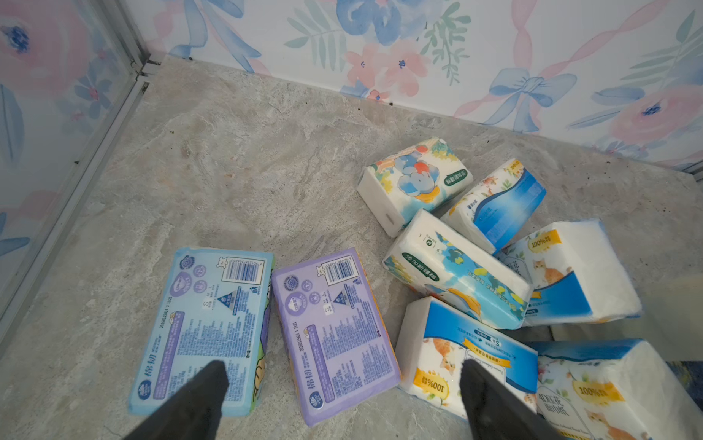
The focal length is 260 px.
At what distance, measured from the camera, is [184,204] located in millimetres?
326

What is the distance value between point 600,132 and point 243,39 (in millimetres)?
716

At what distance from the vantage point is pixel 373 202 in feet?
1.193

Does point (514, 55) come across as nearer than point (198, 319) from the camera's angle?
No

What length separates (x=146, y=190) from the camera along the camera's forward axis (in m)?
0.323

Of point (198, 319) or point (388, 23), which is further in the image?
point (388, 23)

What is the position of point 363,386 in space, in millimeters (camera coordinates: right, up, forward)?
(11, -145, 236)

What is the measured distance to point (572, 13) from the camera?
0.381 m

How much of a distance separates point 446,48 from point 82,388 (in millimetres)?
616

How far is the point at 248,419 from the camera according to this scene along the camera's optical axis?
252mm

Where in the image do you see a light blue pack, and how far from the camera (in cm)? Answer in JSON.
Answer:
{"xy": [205, 328], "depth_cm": 22.4}

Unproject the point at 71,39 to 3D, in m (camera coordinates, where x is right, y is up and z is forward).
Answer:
(-0.380, 0.230, 0.341)

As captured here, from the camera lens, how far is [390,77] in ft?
1.536

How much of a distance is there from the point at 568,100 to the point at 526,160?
0.128 metres

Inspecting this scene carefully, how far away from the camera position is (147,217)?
31.0 centimetres

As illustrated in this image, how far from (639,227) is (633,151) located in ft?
0.693

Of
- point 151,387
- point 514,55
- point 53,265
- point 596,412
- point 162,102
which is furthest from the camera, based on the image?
point 514,55

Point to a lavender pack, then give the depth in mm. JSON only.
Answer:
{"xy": [332, 332], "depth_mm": 248}

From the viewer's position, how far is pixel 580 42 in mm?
414
